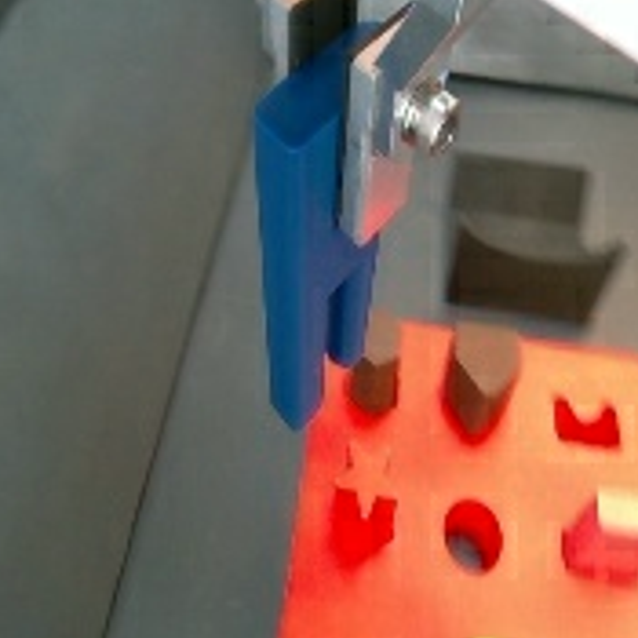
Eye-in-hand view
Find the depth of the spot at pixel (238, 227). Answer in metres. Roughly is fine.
0.53 m
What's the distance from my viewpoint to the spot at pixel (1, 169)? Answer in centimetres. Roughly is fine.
38 cm
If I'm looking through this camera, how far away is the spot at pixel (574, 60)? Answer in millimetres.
590 mm
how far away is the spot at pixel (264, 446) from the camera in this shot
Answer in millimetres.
434 mm
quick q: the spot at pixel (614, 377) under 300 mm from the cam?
Nope
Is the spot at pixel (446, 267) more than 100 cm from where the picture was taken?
Nope
